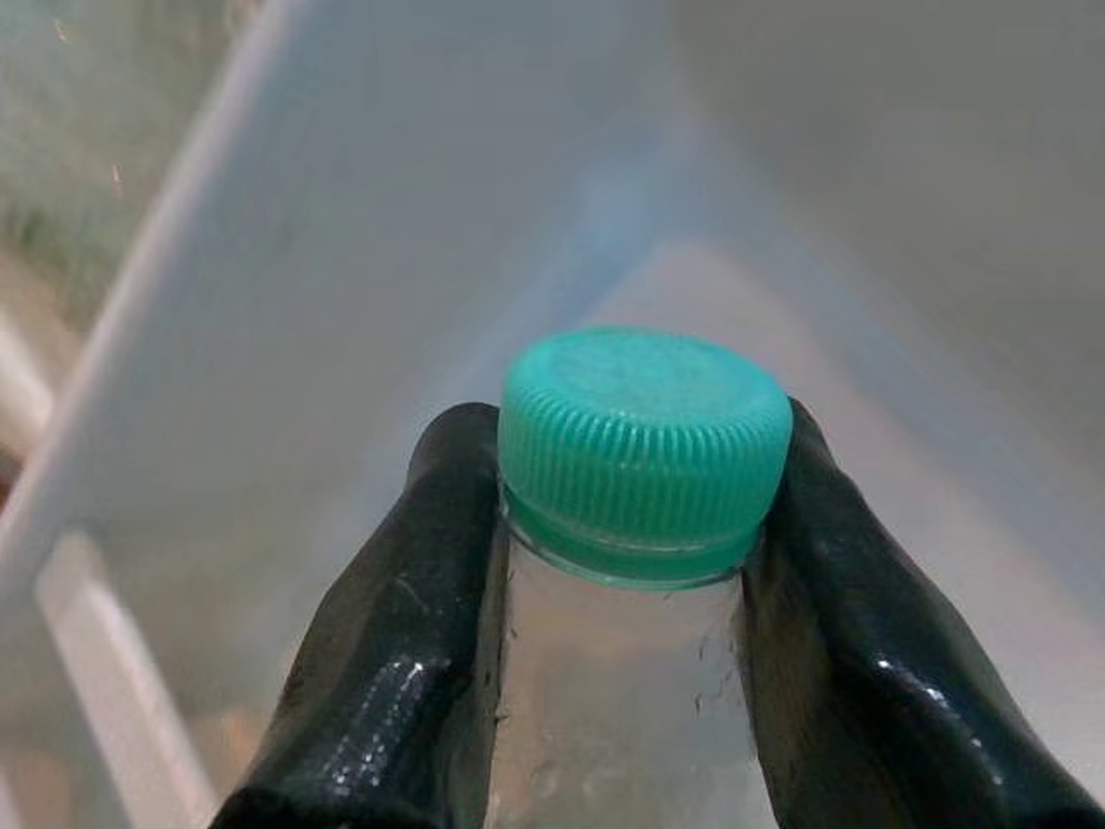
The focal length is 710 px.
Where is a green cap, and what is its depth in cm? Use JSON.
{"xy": [643, 439], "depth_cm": 6.3}
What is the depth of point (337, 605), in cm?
6.2
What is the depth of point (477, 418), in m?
0.087
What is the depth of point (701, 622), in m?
0.075
